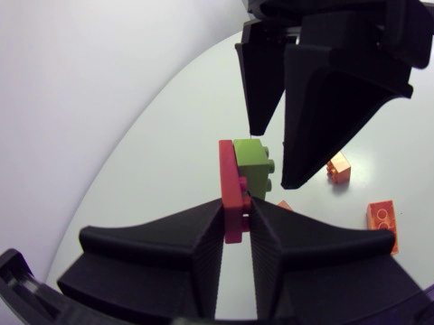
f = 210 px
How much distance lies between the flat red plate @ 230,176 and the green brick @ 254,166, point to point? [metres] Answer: About 0.022 metres
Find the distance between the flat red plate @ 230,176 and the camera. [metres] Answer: About 0.136 metres
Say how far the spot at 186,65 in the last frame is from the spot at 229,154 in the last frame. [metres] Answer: About 0.758 metres
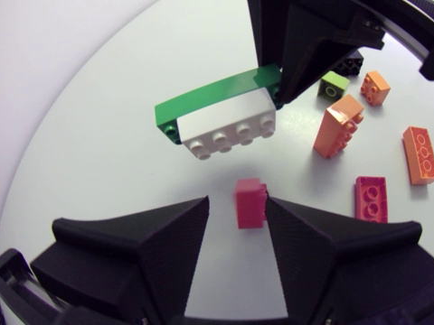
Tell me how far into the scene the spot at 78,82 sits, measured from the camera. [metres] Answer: About 0.385 metres
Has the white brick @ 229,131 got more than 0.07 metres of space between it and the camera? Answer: Yes
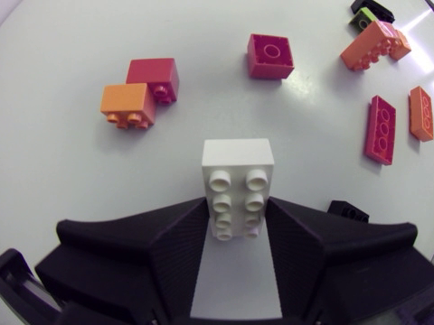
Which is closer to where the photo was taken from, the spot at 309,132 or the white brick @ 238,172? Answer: The white brick @ 238,172
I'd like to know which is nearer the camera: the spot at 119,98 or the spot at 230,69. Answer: The spot at 119,98
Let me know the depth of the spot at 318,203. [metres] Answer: About 0.146 metres
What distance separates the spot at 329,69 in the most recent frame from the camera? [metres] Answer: About 0.161 metres
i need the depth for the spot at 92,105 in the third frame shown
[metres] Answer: About 0.146 metres
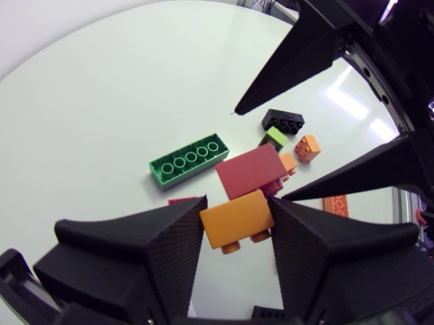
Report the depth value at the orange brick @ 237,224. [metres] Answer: About 0.091 metres
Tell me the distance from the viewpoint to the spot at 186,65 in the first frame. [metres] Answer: About 0.786 metres
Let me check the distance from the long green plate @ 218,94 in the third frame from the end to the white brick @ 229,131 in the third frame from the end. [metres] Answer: About 0.027 metres
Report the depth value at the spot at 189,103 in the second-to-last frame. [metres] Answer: About 0.150 metres
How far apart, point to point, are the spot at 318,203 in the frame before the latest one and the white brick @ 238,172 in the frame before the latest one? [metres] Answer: About 0.094 metres
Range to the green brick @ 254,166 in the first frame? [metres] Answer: About 0.146 metres
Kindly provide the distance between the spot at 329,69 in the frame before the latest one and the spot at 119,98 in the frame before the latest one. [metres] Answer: About 0.182 metres
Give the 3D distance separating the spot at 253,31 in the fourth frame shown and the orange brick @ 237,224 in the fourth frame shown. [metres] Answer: About 0.641 metres
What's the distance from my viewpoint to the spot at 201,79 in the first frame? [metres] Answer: About 0.590 metres
